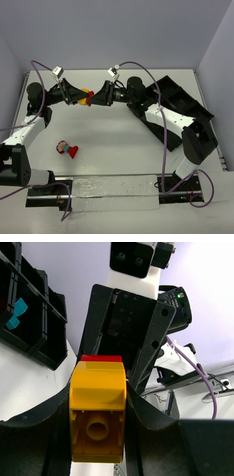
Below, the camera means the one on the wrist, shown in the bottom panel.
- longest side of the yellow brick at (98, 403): 71 mm
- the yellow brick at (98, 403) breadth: 30 mm
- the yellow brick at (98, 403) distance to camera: 103 mm
